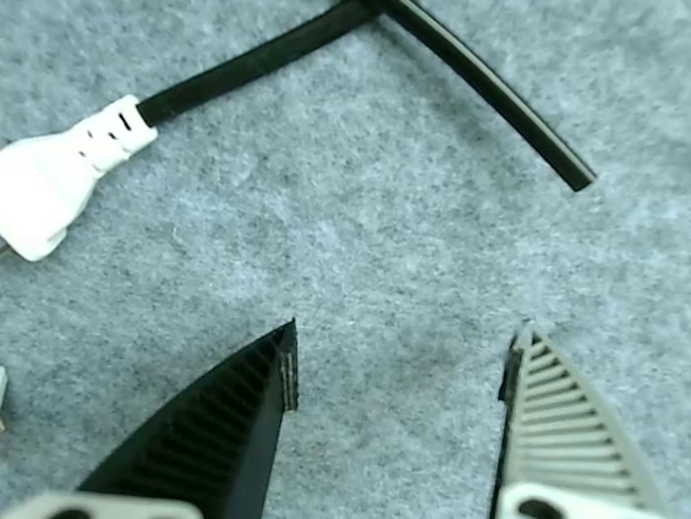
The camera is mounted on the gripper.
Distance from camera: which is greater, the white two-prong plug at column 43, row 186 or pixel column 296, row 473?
pixel column 296, row 473

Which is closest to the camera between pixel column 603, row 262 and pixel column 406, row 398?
pixel column 603, row 262

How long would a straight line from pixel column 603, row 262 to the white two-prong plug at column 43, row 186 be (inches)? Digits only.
5

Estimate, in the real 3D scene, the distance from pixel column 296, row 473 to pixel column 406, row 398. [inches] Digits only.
2

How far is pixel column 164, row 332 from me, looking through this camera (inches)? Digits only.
5

